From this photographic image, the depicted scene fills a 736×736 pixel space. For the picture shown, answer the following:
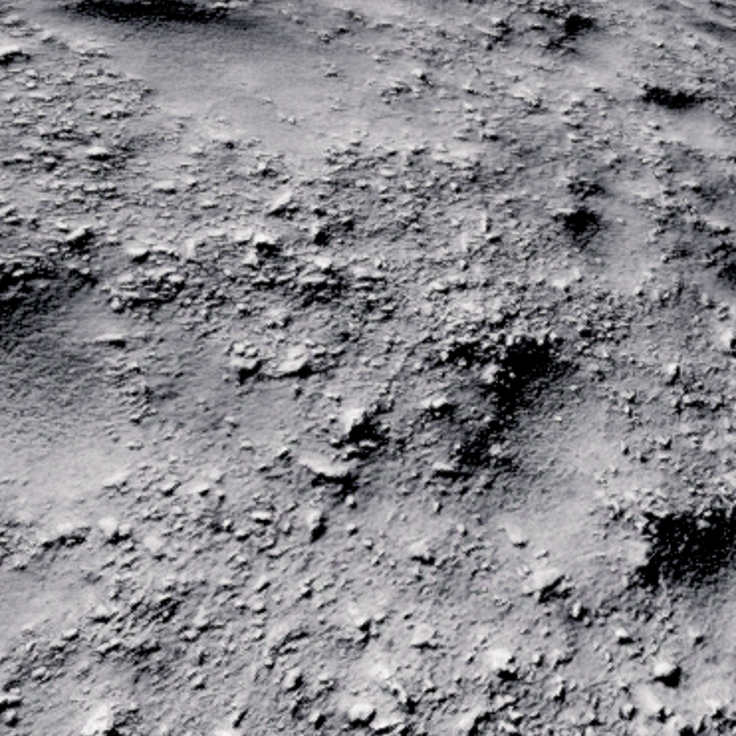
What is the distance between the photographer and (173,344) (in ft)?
8.50

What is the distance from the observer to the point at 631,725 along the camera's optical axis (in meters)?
2.02

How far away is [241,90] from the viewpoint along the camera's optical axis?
3.79m

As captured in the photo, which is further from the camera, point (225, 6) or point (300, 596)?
point (225, 6)

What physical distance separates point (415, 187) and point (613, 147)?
1767 mm

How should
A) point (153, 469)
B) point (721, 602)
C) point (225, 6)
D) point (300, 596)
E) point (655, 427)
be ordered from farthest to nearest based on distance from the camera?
1. point (225, 6)
2. point (655, 427)
3. point (721, 602)
4. point (153, 469)
5. point (300, 596)

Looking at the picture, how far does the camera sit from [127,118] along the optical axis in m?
3.40

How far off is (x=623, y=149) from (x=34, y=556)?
170 inches

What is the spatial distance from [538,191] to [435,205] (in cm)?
76

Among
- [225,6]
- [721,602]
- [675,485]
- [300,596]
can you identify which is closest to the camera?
[300,596]

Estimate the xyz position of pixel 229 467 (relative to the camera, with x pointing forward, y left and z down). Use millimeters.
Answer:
(2302, 493, 366)

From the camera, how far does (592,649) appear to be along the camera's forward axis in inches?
84.8

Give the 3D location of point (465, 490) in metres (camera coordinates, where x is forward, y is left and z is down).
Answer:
(2.45, -0.39, 0.49)

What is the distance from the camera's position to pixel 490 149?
13.2 feet

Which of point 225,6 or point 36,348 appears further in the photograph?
point 225,6

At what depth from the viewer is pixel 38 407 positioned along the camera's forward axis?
7.53ft

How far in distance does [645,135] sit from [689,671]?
388cm

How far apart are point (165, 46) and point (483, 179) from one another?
196 cm

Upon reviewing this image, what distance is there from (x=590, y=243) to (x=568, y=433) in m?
1.44

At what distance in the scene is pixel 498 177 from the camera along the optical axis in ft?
12.7

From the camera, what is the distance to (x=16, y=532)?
6.60 feet

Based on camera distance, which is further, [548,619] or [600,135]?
[600,135]

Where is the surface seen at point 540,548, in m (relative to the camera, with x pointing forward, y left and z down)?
(2.36, -0.67, 0.70)
